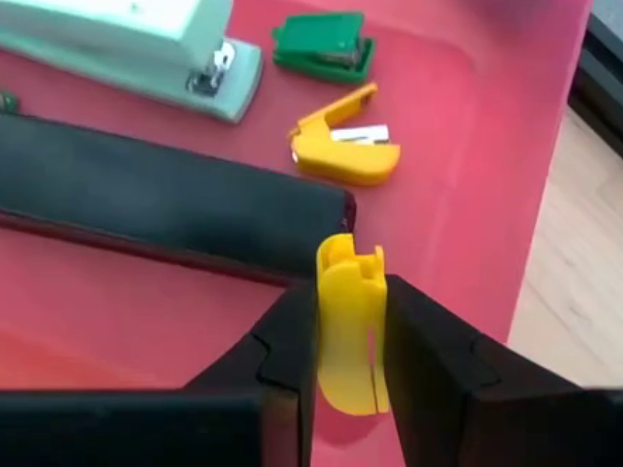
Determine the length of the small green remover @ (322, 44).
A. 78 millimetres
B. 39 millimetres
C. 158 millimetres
B

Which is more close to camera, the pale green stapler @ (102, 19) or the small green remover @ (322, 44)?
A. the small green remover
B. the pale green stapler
B

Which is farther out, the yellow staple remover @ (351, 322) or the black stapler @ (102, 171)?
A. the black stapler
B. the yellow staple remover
A

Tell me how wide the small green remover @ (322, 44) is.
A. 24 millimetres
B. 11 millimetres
A

